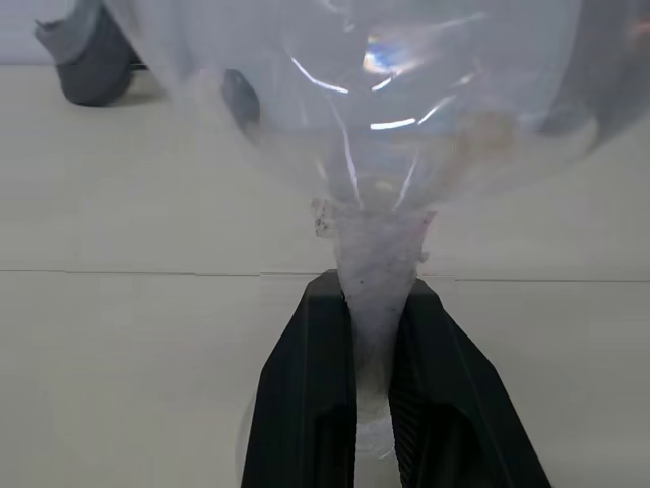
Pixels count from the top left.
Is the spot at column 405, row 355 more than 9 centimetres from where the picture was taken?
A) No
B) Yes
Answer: A)
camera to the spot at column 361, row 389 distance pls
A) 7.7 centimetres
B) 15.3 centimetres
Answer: A)
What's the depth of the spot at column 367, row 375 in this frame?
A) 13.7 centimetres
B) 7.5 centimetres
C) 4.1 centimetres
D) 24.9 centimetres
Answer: B)
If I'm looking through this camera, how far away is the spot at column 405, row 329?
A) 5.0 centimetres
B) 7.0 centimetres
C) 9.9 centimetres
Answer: B)
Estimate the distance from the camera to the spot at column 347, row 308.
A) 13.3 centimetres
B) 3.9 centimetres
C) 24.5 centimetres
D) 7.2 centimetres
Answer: D)
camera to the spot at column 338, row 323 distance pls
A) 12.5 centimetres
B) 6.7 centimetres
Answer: B)
